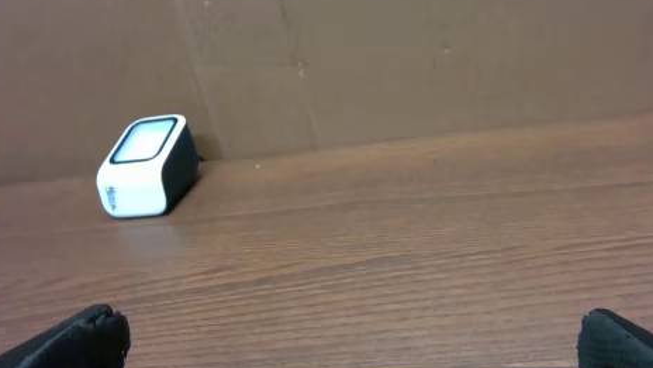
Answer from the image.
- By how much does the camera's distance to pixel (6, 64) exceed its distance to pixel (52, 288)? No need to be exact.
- 9 inches
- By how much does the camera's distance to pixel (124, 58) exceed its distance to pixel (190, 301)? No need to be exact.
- 9 inches
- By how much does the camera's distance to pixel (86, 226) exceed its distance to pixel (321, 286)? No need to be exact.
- 8 inches
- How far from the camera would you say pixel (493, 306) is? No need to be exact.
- 13 inches
